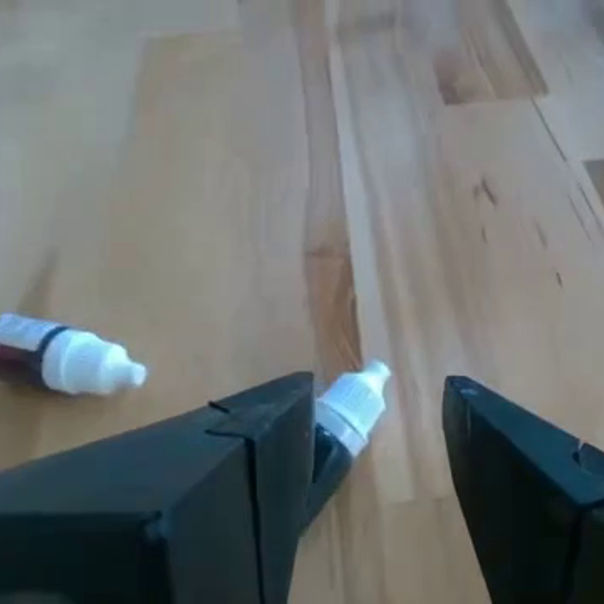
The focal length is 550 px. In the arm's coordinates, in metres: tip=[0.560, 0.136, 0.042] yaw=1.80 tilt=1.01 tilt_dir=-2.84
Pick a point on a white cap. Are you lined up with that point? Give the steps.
White cap: pixel (351, 405)
Spot straight below the gripper: (394, 470)
Gap right in the picture ~ -0.010 m
Gap up in the picture ~ 0.011 m
Picture right, in the arm's axes = (cos(yaw), sin(yaw)) = (cos(1.80), sin(1.80)) = (-0.227, 0.974)
Picture up, in the arm's axes = (-sin(yaw), cos(yaw)) = (-0.974, -0.227)
Move = gap right * picture right + gap up * picture up = -0.010 * (-0.227, 0.974) + 0.011 * (-0.974, -0.227) = (-0.008, -0.012) m
New position = tip + move = (0.560, 0.136) + (-0.008, -0.012) = (0.552, 0.124) m
Distance to move = sqrt((-0.008)**2 + (-0.012)**2) = 0.014 m
Lined up (within 0.02 m)? 0.014 < 0.02, so yes
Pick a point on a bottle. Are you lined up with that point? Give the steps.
Bottle: pixel (39, 353)
Spot straight below the gripper: (394, 470)
Gap right in the picture ~ -0.095 m
Gap up in the picture ~ 0.028 m
Picture right, in the arm's axes = (cos(yaw), sin(yaw)) = (cos(1.80), sin(1.80)) = (-0.227, 0.974)
Picture up, in the arm's axes = (-sin(yaw), cos(yaw)) = (-0.974, -0.227)
Move = gap right * picture right + gap up * picture up = -0.095 * (-0.227, 0.974) + 0.028 * (-0.974, -0.227) = (-0.006, -0.099) m
New position = tip + move = (0.560, 0.136) + (-0.006, -0.099) = (0.554, 0.037) m
Distance to move = sqrt((-0.006)**2 + (-0.099)**2) = 0.099 m
Lined up (within 0.02 m)? 0.099 >= 0.02, so no
